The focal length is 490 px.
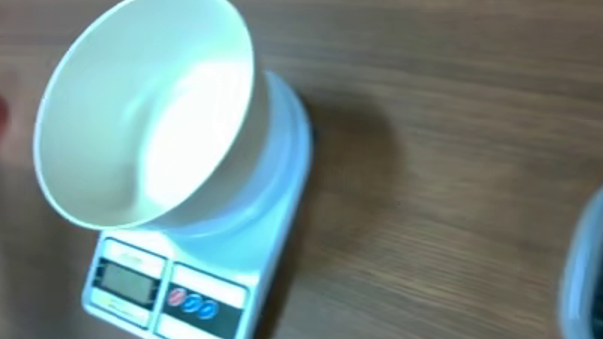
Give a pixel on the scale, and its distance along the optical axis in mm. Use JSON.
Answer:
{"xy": [167, 299], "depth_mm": 348}

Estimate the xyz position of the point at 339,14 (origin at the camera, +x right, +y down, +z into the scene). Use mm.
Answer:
(31, -125, 400)

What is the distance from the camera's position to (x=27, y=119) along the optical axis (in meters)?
0.512

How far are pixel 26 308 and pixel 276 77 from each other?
0.302 metres

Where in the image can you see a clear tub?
[579,284]

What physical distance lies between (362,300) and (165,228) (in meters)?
0.134

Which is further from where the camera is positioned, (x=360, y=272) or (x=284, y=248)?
(x=284, y=248)

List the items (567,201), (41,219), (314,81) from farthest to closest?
(41,219), (314,81), (567,201)

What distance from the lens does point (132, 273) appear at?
367 mm

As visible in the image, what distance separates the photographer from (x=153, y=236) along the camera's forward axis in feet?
1.204

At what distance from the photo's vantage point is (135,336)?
0.372 m

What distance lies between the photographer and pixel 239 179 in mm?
301

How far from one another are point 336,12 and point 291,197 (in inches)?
6.44

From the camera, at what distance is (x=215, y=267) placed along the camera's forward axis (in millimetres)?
338

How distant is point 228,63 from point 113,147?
110mm

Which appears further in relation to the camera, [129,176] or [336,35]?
[336,35]

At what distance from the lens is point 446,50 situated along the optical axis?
35.3 centimetres

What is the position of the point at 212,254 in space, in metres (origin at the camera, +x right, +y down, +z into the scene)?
(-0.063, 0.060, 0.341)

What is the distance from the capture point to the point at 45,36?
54.9 centimetres
